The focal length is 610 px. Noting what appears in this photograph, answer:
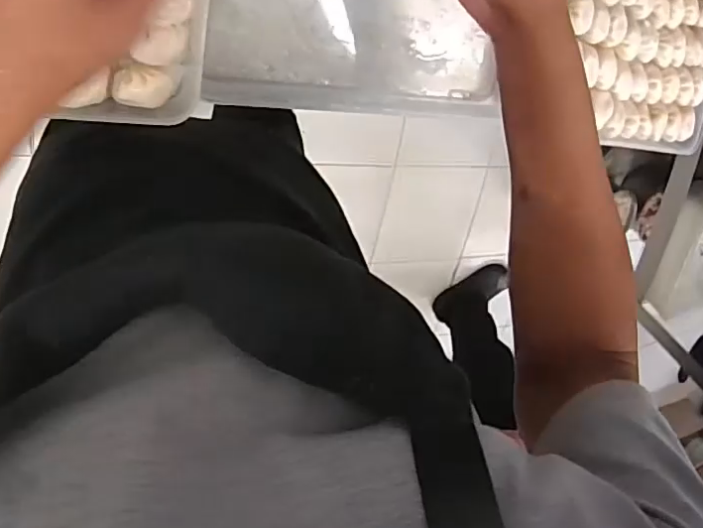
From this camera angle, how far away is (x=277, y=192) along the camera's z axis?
2.202ft

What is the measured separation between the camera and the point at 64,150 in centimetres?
64.7

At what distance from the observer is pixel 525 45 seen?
0.350 meters

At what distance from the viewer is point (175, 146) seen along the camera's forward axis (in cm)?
67.7

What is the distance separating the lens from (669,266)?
122.1cm

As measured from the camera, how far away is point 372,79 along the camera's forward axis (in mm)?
490

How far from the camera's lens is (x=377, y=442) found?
24.9 centimetres

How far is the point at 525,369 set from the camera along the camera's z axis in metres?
0.417

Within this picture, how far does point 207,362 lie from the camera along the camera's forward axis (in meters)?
0.263
